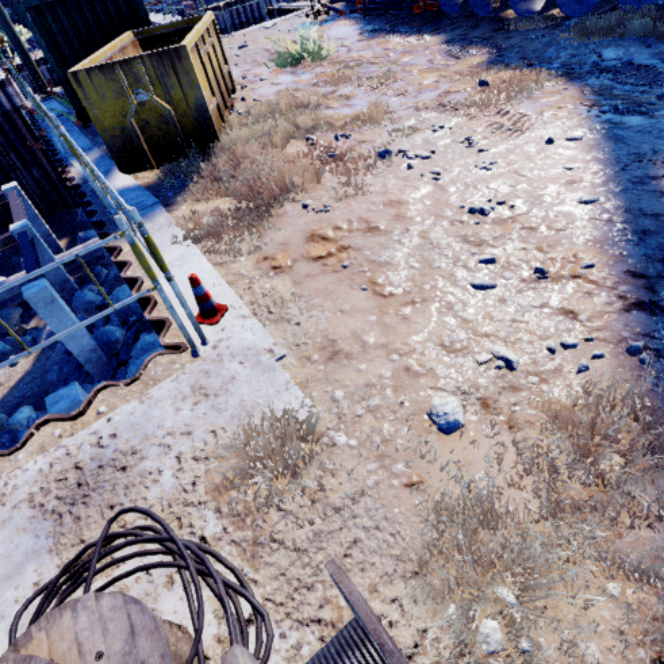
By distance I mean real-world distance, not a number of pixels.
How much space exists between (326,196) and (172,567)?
14.0 feet

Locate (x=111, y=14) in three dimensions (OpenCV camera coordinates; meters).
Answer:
(-4.92, -7.11, 9.20)

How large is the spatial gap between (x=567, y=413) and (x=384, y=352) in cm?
132

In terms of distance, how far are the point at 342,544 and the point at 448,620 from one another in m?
0.64

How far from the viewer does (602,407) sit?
2765 mm

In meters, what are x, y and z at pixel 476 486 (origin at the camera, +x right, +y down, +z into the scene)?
(0.79, 0.84, 2.44)

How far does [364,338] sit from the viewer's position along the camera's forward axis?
142 inches

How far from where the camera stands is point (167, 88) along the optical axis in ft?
21.4

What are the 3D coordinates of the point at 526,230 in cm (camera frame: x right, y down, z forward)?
(196, -103, 428)

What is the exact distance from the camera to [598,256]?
3828 mm

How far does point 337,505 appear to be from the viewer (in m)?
2.68

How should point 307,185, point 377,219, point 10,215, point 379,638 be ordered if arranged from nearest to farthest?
1. point 379,638
2. point 377,219
3. point 307,185
4. point 10,215

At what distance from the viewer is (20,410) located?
13814 millimetres

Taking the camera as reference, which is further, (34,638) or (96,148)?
(96,148)

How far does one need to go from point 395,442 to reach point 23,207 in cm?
2030

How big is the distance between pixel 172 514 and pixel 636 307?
3.69m

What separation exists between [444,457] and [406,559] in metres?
0.62

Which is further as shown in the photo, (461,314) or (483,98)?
(483,98)

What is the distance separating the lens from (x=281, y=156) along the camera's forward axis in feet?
20.4

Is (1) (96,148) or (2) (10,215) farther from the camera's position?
(2) (10,215)

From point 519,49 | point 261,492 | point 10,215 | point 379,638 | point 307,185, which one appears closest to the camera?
point 379,638

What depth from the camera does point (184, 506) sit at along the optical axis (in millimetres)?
2904

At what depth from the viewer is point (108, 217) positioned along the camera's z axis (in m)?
6.44
